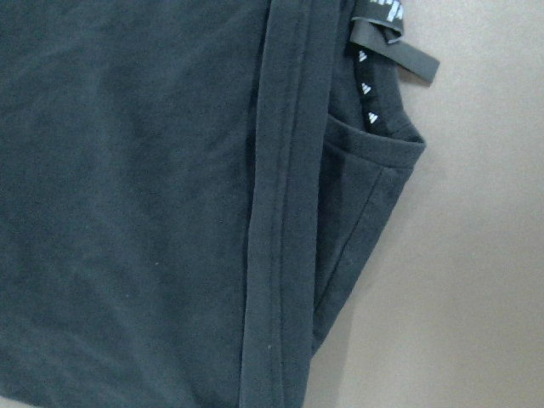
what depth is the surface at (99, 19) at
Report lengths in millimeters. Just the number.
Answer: 254
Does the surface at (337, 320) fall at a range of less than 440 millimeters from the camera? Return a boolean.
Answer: True
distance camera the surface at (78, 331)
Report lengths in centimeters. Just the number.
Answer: 23.3
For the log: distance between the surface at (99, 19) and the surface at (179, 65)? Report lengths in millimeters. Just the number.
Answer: 64
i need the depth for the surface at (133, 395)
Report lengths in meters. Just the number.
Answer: 0.228
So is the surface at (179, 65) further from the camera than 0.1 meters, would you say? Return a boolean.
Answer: True
